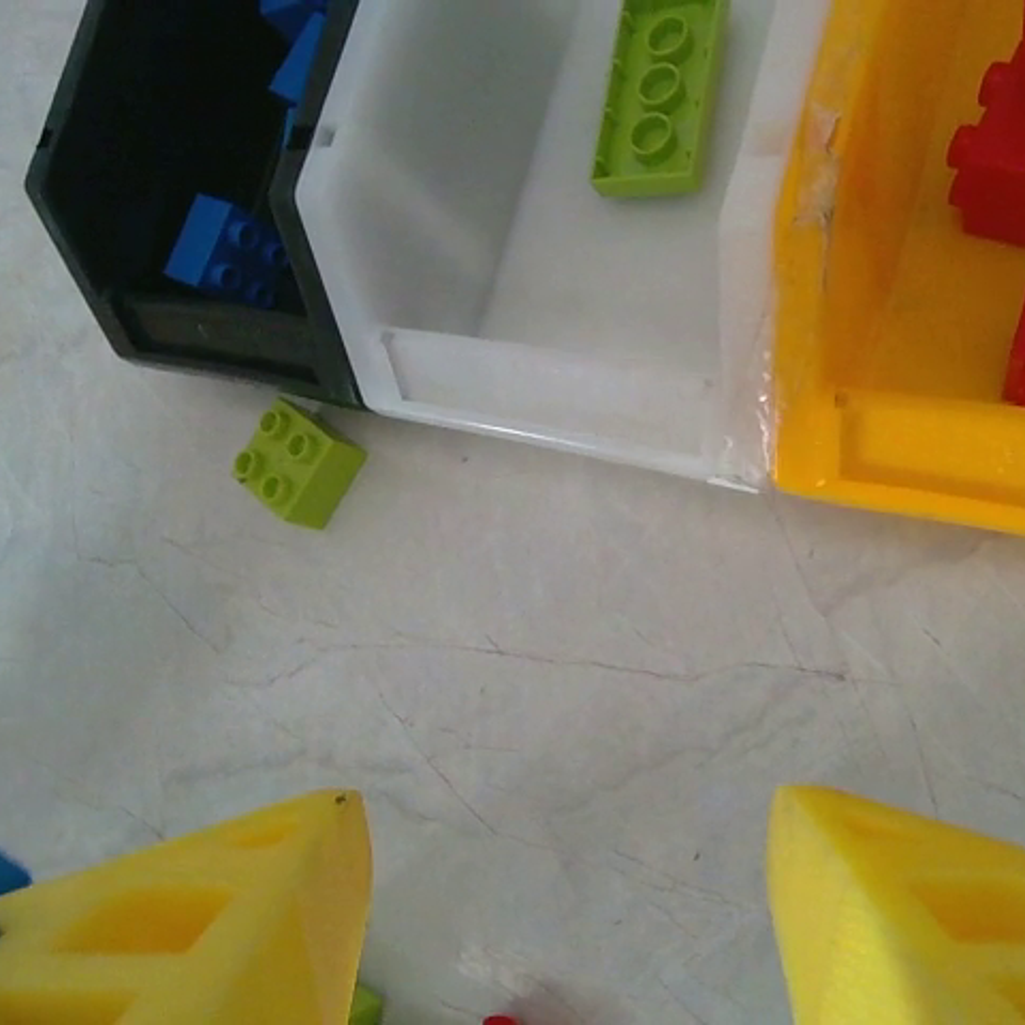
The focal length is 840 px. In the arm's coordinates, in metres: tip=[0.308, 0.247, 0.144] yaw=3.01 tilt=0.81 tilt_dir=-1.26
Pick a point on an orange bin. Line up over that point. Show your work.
Orange bin: at (904, 321)
Where the gripper would land: (778, 777)
Offset right in the image ~ 0.041 m
Offset up in the image ~ 0.111 m
Image right, in the arm's axes = (cos(yaw), sin(yaw)) = (cos(3.01), sin(3.01)) = (-0.991, 0.131)
Image up, in the arm's axes = (-sin(yaw), cos(yaw)) = (-0.131, -0.991)
Move = offset right * image right + offset up * image up = 0.041 * (-0.991, 0.131) + 0.111 * (-0.131, -0.991) = (-0.055, -0.105) m
Target = tip + move = (0.308, 0.247) + (-0.055, -0.105) = (0.253, 0.142) m
Distance to move = sqrt((-0.055)**2 + (-0.105)**2) = 0.119 m
Lined up before moving (within 0.02 m)? 0.119 >= 0.02, so no
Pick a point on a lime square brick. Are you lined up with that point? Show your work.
Lime square brick: at (300, 458)
Where the gripper would land: (778, 777)
Offset right in the image ~ -0.139 m
Offset up in the image ~ 0.097 m
Image right, in the arm's axes = (cos(yaw), sin(yaw)) = (cos(3.01), sin(3.01)) = (-0.991, 0.131)
Image up, in the arm's axes = (-sin(yaw), cos(yaw)) = (-0.131, -0.991)
Move = offset right * image right + offset up * image up = -0.139 * (-0.991, 0.131) + 0.097 * (-0.131, -0.991) = (0.125, -0.114) m
Target = tip + move = (0.308, 0.247) + (0.125, -0.114) = (0.433, 0.133) m
Distance to move = sqrt(0.125**2 + (-0.114)**2) = 0.169 m
Lined up (within 0.02 m)? 0.169 >= 0.02, so no
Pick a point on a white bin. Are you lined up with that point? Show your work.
White bin: at (500, 238)
Where the gripper would land: (778, 777)
Offset right in the image ~ -0.073 m
Offset up in the image ~ 0.166 m
Image right, in the arm's axes = (cos(yaw), sin(yaw)) = (cos(3.01), sin(3.01)) = (-0.991, 0.131)
Image up, in the arm's axes = (-sin(yaw), cos(yaw)) = (-0.131, -0.991)
Move = offset right * image right + offset up * image up = -0.073 * (-0.991, 0.131) + 0.166 * (-0.131, -0.991) = (0.051, -0.174) m
Target = tip + move = (0.308, 0.247) + (0.051, -0.174) = (0.359, 0.073) m
Distance to move = sqrt(0.051**2 + (-0.174)**2) = 0.181 m
Lined up (within 0.02 m)? 0.181 >= 0.02, so no
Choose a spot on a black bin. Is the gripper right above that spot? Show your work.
Black bin: at (116, 193)
Where the gripper would land: (778, 777)
Offset right in the image ~ -0.195 m
Offset up in the image ~ 0.188 m
Image right, in the arm's axes = (cos(yaw), sin(yaw)) = (cos(3.01), sin(3.01)) = (-0.991, 0.131)
Image up, in the arm's axes = (-sin(yaw), cos(yaw)) = (-0.131, -0.991)
Move = offset right * image right + offset up * image up = -0.195 * (-0.991, 0.131) + 0.188 * (-0.131, -0.991) = (0.169, -0.212) m
Target = tip + move = (0.308, 0.247) + (0.169, -0.212) = (0.477, 0.035) m
Distance to move = sqrt(0.169**2 + (-0.212)**2) = 0.271 m
Lined up (within 0.02 m)? 0.271 >= 0.02, so no
